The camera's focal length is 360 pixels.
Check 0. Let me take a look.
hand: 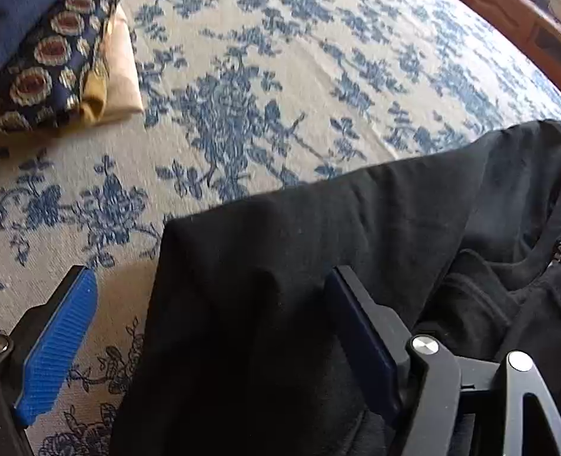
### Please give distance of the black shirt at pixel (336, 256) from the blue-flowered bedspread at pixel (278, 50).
16.5 centimetres

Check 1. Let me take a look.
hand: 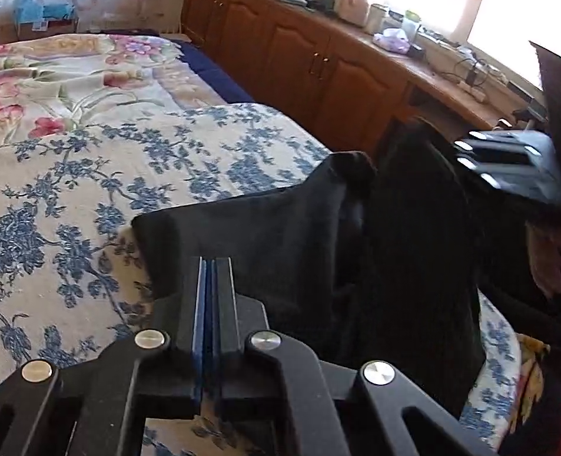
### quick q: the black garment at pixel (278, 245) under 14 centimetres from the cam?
no

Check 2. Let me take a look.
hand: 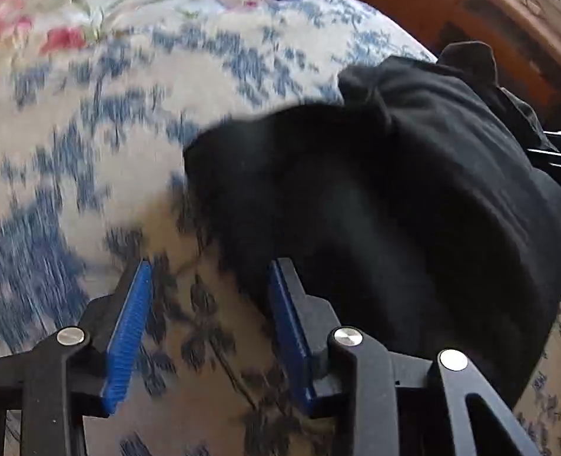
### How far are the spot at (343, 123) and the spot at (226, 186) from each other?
5.8 centimetres

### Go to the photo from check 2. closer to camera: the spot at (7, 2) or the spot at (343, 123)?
the spot at (343, 123)

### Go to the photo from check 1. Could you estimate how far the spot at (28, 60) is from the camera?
82.2 centimetres

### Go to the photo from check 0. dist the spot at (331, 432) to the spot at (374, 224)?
8.0 centimetres

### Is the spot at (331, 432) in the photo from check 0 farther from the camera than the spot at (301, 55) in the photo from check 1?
no

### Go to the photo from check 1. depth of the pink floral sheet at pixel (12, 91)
70.7 centimetres

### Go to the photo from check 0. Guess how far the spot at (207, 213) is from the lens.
12.6 centimetres

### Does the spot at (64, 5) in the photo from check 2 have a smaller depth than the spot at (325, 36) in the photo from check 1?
yes

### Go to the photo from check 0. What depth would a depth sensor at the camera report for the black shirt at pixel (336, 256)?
12.9 centimetres

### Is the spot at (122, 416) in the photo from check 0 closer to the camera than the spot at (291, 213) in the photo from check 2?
yes

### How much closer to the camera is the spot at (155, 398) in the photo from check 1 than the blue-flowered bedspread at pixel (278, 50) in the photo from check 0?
16.3 centimetres

